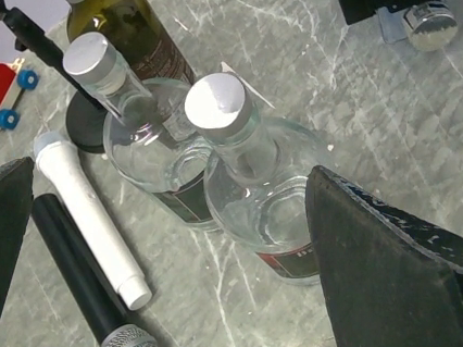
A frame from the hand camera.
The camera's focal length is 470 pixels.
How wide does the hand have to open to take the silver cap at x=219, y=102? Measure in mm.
32
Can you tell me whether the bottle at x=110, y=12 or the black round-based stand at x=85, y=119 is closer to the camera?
bottle
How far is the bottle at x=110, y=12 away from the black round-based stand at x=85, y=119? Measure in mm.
239
